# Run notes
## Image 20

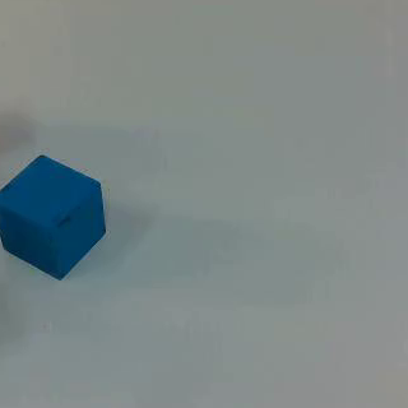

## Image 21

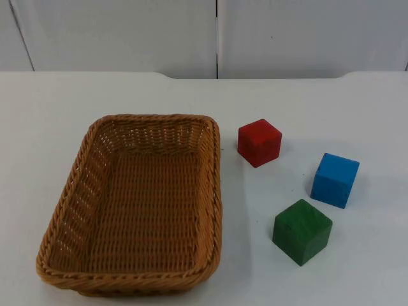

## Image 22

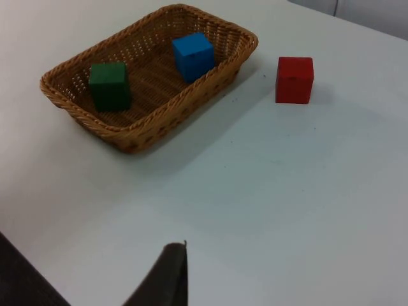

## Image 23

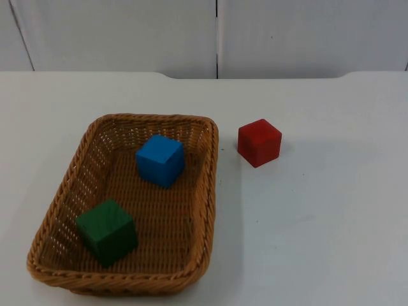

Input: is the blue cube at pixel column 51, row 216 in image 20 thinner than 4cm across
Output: no
